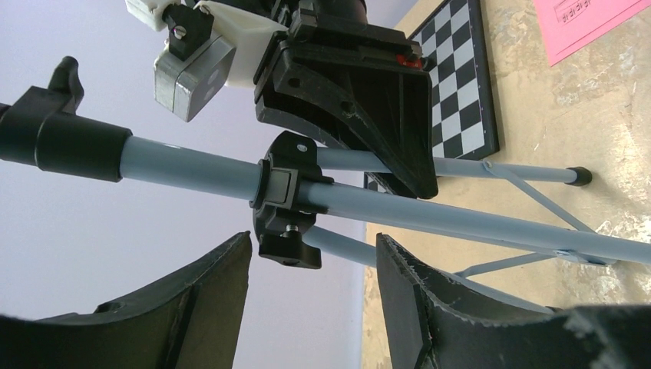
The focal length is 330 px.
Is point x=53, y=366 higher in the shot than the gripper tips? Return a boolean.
false
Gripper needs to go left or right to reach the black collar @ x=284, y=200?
left
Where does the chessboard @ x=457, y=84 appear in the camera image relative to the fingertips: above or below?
above
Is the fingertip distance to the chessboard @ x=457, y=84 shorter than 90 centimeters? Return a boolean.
true
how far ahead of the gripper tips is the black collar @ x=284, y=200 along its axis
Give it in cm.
1.3 centimeters
